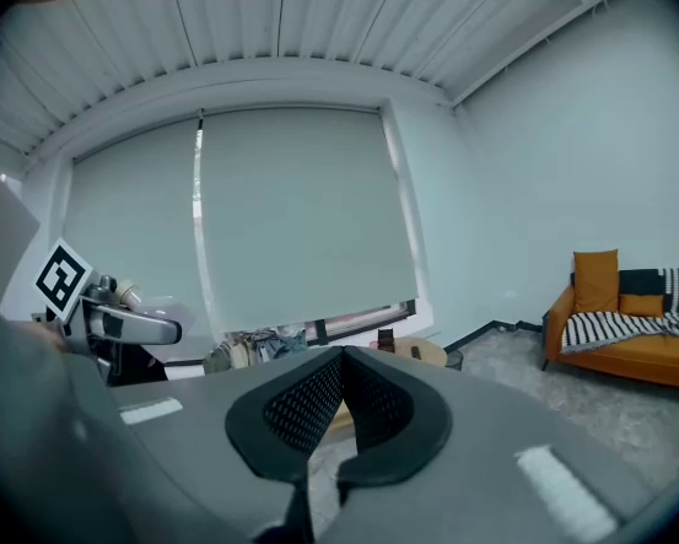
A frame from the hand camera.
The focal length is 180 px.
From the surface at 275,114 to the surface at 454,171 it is 6.0 feet.
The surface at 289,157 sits 4.4 feet from the camera.
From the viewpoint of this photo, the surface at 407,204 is 5.0 feet away.
